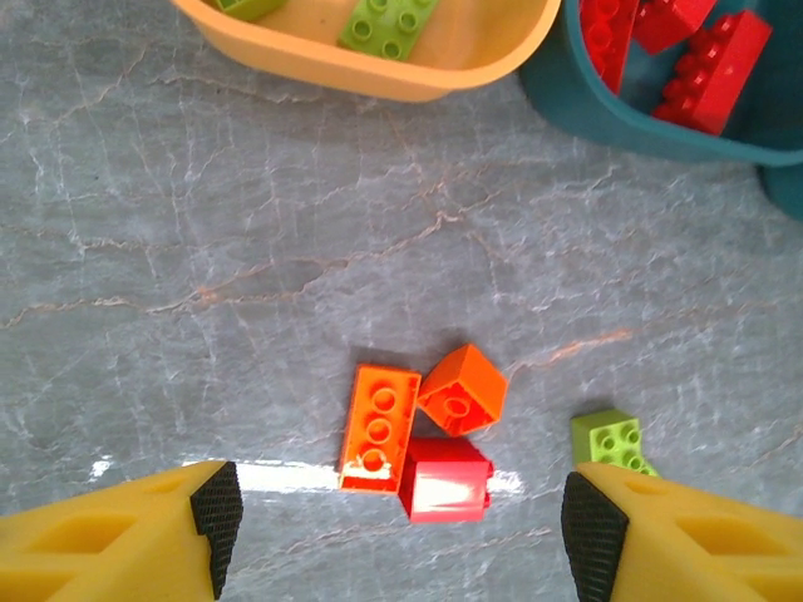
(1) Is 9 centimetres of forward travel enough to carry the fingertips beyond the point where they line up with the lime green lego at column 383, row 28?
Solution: No
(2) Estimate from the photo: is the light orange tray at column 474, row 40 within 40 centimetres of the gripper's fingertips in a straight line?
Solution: Yes
